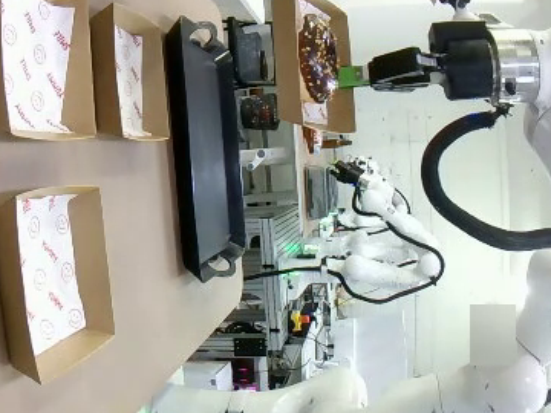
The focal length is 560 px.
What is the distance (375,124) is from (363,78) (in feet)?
13.148

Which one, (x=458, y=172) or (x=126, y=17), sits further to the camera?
(x=458, y=172)

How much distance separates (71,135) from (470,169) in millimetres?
4441

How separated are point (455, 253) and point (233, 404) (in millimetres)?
3575

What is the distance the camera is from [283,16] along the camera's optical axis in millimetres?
522

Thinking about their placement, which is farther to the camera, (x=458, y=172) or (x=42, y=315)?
(x=458, y=172)

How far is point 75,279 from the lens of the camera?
0.484 metres

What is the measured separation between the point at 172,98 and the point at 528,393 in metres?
0.638

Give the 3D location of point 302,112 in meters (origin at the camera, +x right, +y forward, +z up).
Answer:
(0.026, 0.527, 0.090)

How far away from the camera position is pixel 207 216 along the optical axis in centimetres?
88.8

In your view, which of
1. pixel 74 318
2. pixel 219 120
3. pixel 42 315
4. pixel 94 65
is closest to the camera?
pixel 42 315

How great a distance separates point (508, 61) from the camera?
55.5cm

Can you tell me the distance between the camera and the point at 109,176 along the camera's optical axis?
0.569m

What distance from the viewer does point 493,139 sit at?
174.26 inches

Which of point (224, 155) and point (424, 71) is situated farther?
point (224, 155)

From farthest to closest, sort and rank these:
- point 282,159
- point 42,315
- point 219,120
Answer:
point 282,159
point 219,120
point 42,315

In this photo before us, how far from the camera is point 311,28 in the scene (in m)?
0.540

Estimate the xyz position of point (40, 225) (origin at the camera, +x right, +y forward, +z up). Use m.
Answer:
(-0.197, 0.437, -0.014)

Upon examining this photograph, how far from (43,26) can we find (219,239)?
0.559 meters

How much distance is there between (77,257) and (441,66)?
0.418 metres

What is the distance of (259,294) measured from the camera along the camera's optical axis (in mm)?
2501

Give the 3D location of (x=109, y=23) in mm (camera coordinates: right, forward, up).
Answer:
(-168, 539, 193)

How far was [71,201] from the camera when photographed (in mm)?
482
